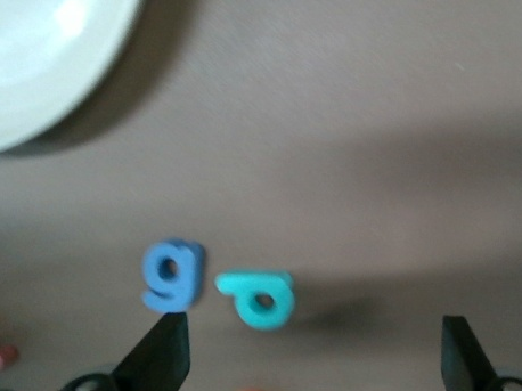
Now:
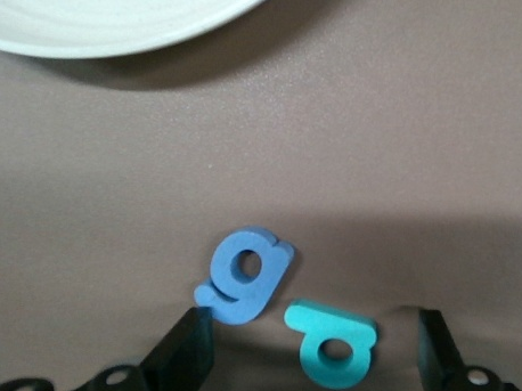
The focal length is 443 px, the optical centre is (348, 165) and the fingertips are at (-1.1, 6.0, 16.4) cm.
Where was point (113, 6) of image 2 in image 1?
[23, 95]
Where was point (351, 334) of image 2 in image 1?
[268, 285]
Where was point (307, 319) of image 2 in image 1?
[232, 283]
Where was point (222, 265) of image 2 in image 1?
[152, 274]
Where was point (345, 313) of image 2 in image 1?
[257, 271]
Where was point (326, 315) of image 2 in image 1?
[244, 276]
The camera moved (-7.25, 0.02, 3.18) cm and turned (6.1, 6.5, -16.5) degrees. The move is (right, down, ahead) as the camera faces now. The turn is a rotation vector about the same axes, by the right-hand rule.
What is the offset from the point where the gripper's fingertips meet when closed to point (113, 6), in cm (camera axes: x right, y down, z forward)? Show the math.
Match in image 1: (23, 95)
Lens distortion: small
Without the rotation = (23, 95) rotated by (-6.1, -6.5, 16.5) degrees = (-22, 35)
Disparity in x = -22 − 113 = -135 px
Pixels from centre = -22 − 348 = -370 px
Depth = (focal length × move right − pixels from centre × move ahead) ÷ disparity = (443 × (-7.25) − (-370) × 3.18) ÷ (-135) = (-3211.75 − (-1176.6)) ÷ (-135) = -2035.15 ÷ (-135) = 15.1 cm
Right of the camera ≈ -8.2 cm
Down from the camera ≈ -5.5 cm
From the fingertips = (right, down, depth) − fingertips = (-8.2, -5.5, 15.1) − (-1.1, 6.0, 16.4) = (-7.1, -11.5, -1.3) cm
Between the fingers? no
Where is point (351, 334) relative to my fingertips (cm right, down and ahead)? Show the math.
Match in image 1: (268, 285)
Lens distortion: small
Without the rotation = (268, 285) rotated by (-6.1, -6.5, 16.5) degrees = (172, 304)
Disparity in x = 172 − 351 = -179 px
Pixels from centre = 172 − 348 = -176 px
Depth = (focal length × move right − pixels from centre × move ahead) ÷ disparity = (443 × (-7.25) − (-176) × 3.18) ÷ (-179) = (-3211.75 − (-559.68)) ÷ (-179) = -2652.07 ÷ (-179) = 14.8 cm
Right of the camera = (x − centre x) × depth ÷ focal length = (351 − 348) × 14.8 ÷ 443 = 0.1 cm
Down from the camera = (y − centre y) × depth ÷ focal length = (334 − 165) × 14.8 ÷ 443 = 5.6 cm
From the fingertips = (right, down, depth) − fingertips = (0.1, 5.6, 14.8) − (-1.1, 6.0, 16.4) = (1.2, -0.4, -1.6) cm
Between the fingers? yes
